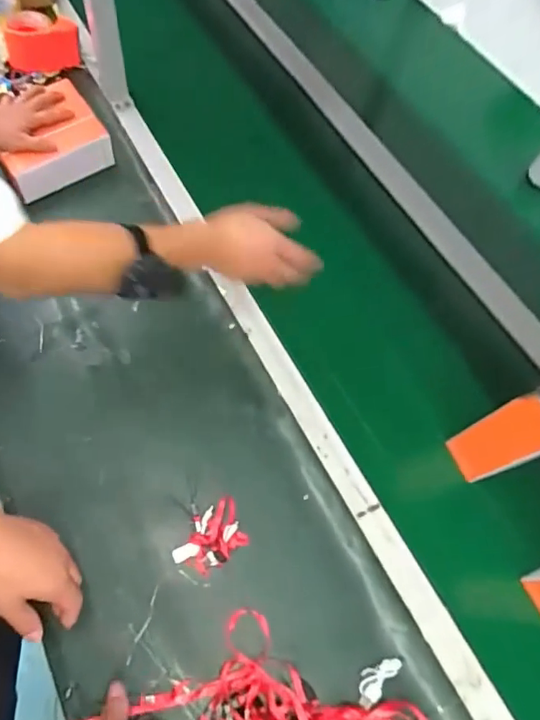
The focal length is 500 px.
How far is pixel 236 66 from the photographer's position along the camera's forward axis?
137.0 cm

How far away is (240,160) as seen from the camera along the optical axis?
1.686 metres

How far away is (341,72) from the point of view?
1.330 m

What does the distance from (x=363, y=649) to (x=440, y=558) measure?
0.778 feet

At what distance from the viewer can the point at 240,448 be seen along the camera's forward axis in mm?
677

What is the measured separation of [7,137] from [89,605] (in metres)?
0.733

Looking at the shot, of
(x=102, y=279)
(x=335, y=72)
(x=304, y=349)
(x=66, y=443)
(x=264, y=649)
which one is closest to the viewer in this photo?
(x=102, y=279)

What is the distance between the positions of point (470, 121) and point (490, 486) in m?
0.985

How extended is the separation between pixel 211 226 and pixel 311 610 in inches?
18.56

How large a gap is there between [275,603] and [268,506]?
112 mm

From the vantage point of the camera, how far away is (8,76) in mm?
919

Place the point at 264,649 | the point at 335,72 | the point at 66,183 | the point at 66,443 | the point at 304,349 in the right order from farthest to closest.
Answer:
the point at 335,72 → the point at 304,349 → the point at 66,183 → the point at 66,443 → the point at 264,649

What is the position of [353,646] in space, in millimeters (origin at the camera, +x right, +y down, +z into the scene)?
(85, 329, 609)

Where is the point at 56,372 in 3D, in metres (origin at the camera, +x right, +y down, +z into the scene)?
(-0.317, 0.018, 0.689)

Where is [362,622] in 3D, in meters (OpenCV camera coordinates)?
(0.097, 0.304, 0.618)

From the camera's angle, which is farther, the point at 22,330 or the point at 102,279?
the point at 22,330

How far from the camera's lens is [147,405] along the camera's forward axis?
2.237ft

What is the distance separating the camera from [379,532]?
0.667 meters

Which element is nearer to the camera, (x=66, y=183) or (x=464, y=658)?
(x=464, y=658)

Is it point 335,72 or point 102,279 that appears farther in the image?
point 335,72

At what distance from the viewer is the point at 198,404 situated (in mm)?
684

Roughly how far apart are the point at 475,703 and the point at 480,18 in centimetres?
89.1

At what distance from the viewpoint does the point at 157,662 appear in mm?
568
